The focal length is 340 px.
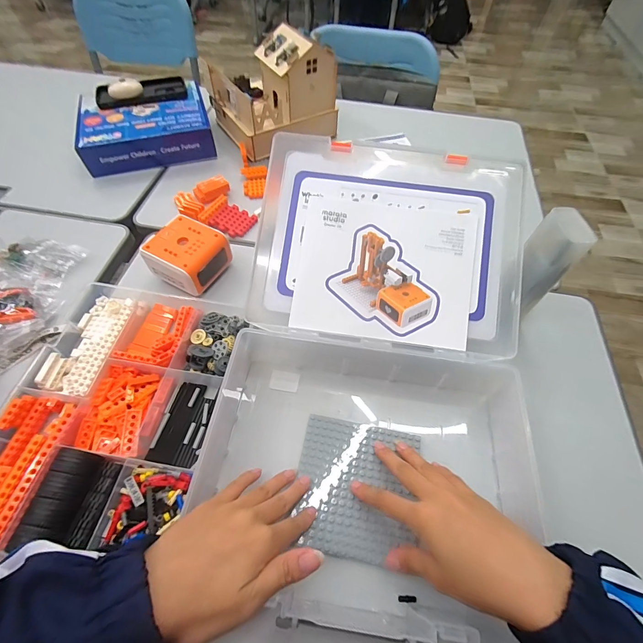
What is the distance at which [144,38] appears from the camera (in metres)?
1.21

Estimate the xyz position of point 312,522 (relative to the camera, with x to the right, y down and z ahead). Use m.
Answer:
(-0.009, 0.199, 0.334)

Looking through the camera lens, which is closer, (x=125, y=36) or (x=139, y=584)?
(x=139, y=584)

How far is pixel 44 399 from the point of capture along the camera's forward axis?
37.6 cm

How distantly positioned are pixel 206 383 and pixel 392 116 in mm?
642

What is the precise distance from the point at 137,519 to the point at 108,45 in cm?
154.4

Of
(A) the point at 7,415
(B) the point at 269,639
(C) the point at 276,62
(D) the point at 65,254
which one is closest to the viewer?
(B) the point at 269,639

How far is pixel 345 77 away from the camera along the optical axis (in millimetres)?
848

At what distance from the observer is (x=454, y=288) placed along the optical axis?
0.38 metres

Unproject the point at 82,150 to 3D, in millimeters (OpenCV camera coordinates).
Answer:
(-396, -284, 562)

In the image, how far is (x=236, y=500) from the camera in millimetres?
294

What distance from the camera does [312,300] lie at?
1.274 feet

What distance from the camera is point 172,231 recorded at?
0.47 meters

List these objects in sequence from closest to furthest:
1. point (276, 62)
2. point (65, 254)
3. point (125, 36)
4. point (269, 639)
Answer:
point (269, 639), point (65, 254), point (276, 62), point (125, 36)

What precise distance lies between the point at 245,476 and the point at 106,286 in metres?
0.33

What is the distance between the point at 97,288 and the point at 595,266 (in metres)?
1.65

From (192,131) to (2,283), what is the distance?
0.38 m

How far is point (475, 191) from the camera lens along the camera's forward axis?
0.40m

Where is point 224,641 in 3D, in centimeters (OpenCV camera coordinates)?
(-8.3, 27.2, 28.8)

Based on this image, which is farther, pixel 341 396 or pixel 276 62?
pixel 276 62

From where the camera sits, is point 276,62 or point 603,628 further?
point 276,62

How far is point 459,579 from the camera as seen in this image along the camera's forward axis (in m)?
0.24

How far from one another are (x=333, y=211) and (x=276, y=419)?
25.5 centimetres
